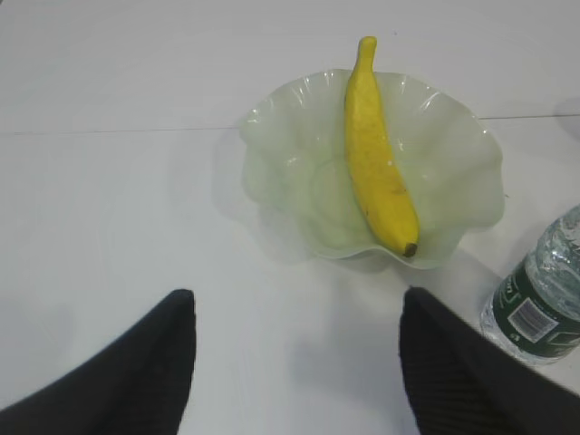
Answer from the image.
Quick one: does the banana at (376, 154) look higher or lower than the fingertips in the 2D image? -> Higher.
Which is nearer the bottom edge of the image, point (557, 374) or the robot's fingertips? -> Point (557, 374).
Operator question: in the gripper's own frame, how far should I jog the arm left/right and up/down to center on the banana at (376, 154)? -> 7.2 cm to the right / 2.9 cm down.
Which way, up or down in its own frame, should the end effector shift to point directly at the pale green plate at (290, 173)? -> Down.
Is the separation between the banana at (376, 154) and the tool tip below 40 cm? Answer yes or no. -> Yes.
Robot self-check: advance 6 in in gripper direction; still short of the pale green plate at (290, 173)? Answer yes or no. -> Yes.
